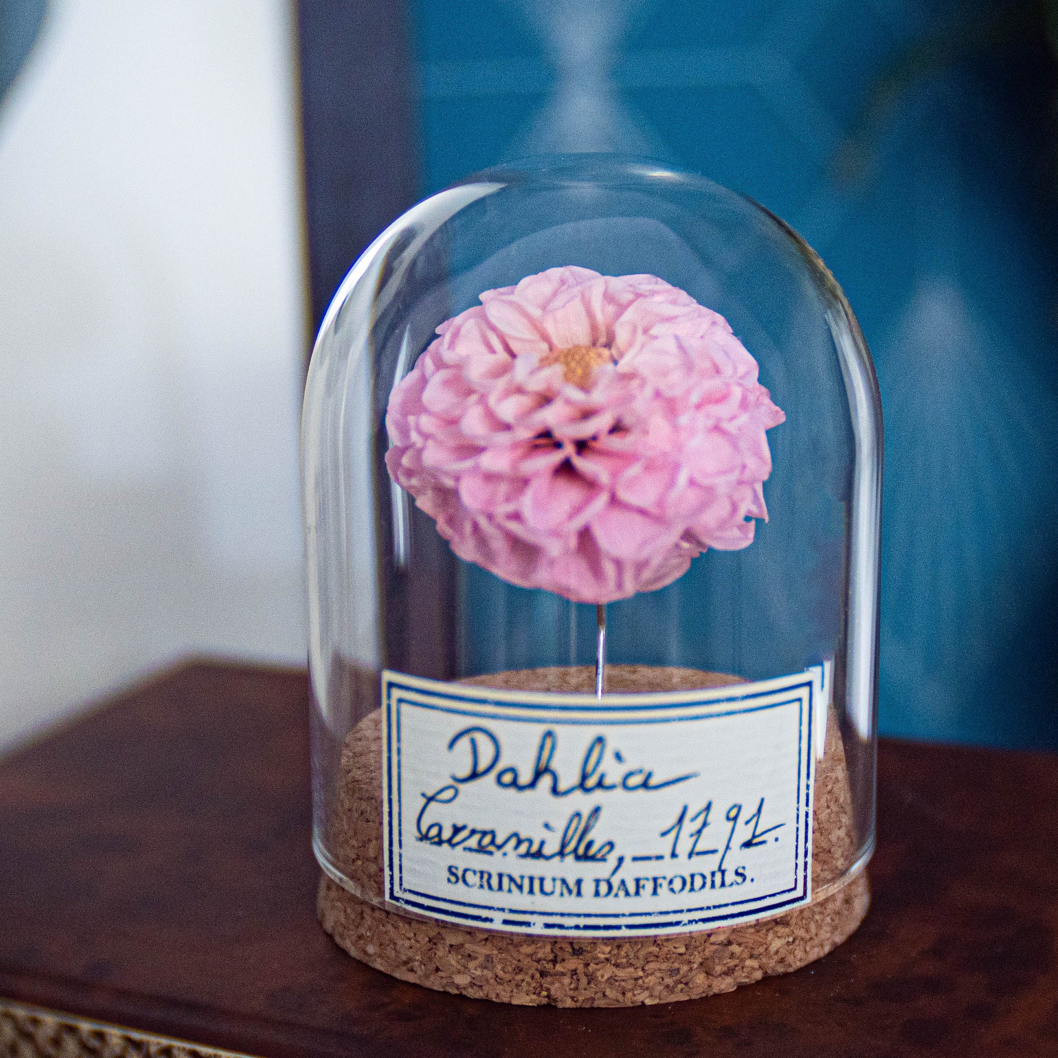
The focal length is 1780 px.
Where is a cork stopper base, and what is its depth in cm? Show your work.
Position in the image: (583, 957)
Opposite edges: (322, 893), (866, 902)
Apparent span = sqrt((866 - 322)^2 + (902 - 893)^2) = 544 px
True span: about 7.6 cm
Depth = focal length * true span / apparent span = 1780 * 7.6 / 544 = 24.9 cm
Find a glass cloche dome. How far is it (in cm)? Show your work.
Position in the image: (589, 590)
Opposite edges: (589, 156), (594, 1002)
Apparent span = sqrt((594 - 589)^2 + (1002 - 156)^2) = 846 px
True span: about 11.6 cm
Depth = focal length * true span / apparent span = 1780 * 11.6 / 846 = 24.4 cm
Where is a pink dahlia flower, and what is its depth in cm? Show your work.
Position in the image: (584, 434)
Opposite edges: (387, 423), (767, 443)
Apparent span = sqrt((767 - 387)^2 + (443 - 423)^2) = 381 px
True span: about 4.9 cm
Depth = focal length * true span / apparent span = 1780 * 4.9 / 381 = 22.9 cm
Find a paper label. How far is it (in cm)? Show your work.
Position in the image: (602, 804)
Opposite edges: (383, 813), (812, 800)
Apparent span = sqrt((812 - 383)^2 + (813 - 800)^2) = 429 px
True span: about 5.7 cm
Depth = focal length * true span / apparent span = 1780 * 5.7 / 429 = 23.7 cm
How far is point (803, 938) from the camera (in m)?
0.254
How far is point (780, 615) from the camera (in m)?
0.266
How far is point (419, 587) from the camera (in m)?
0.267
